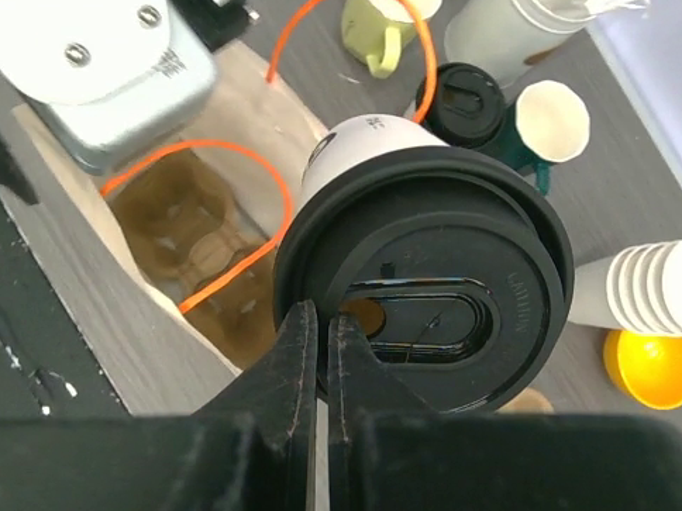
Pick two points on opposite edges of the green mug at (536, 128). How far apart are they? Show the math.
True size ≈ 8.3 cm
Edge pixels: (507, 107), (575, 156)
Size in pixels = √((575 − 507)² + (156 − 107)²) = 84 px
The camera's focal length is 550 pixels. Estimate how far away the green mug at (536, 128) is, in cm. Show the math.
Depth = focal length × true size / size in pixels = 550 × 8.3 / 84 = 54.3 cm
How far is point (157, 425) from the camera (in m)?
0.033
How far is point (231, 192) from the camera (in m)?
0.515
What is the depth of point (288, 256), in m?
0.147
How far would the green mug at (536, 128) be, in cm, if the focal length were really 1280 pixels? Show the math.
Depth = focal length × true size / size in pixels = 1280 × 8.3 / 84 = 126.5 cm
